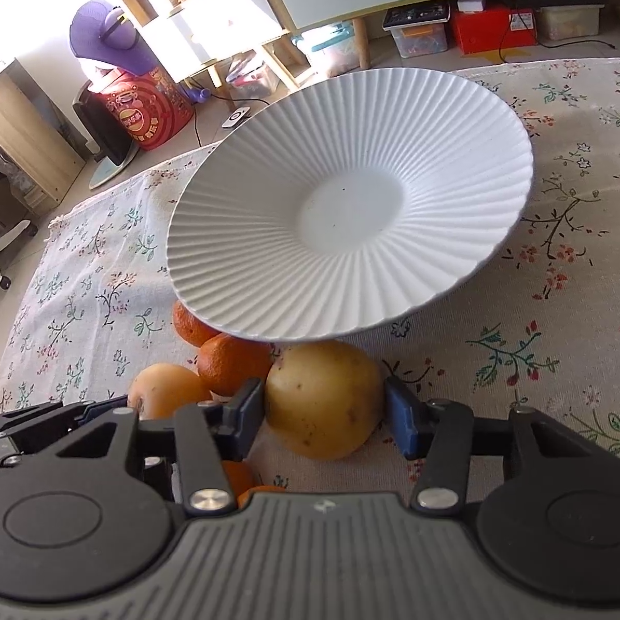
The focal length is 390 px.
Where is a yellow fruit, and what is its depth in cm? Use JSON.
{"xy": [325, 389], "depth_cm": 12.6}
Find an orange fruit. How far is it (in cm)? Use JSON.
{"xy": [226, 361], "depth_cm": 18.0}
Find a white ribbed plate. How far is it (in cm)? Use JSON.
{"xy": [371, 190], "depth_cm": 22.8}
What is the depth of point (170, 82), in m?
1.126
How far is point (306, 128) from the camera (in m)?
0.255
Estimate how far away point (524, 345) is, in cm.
15.2
